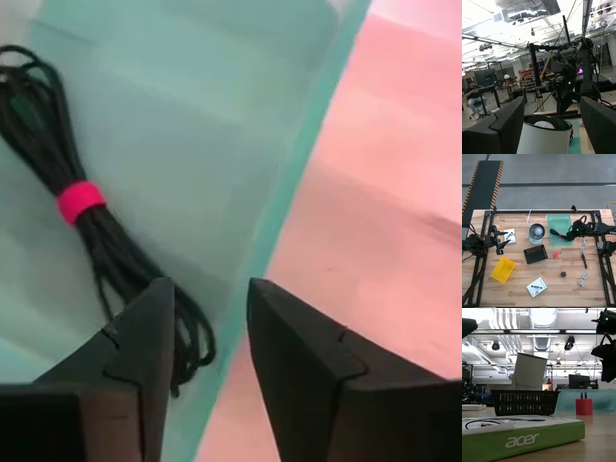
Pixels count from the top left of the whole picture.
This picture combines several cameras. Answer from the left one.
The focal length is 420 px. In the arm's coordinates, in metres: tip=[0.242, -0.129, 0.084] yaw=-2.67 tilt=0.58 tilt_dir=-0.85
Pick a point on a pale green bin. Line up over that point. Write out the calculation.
Pale green bin: pixel (195, 141)
Spot straight below the gripper: (233, 308)
Gap right in the picture ≈ -0.017 m
Gap up in the picture ≈ 0.085 m
Picture right, in the arm's axes = (cos(yaw), sin(yaw)) = (cos(-2.67), sin(-2.67)) = (-0.891, -0.454)
Picture up, in the arm's axes = (-sin(yaw), cos(yaw)) = (0.454, -0.891)
Move = gap right × picture right + gap up × picture up = -0.017 × (-0.891, -0.454) + 0.085 × (0.454, -0.891) = (0.054, -0.068) m
Goal = tip + move = (0.242, -0.129) + (0.054, -0.068) = (0.296, -0.197) m
Distance to move = √(0.054² + (-0.068)²) = 0.087 m
Already lined up (within 0.02 m)? 0.087 ≥ 0.02, so no
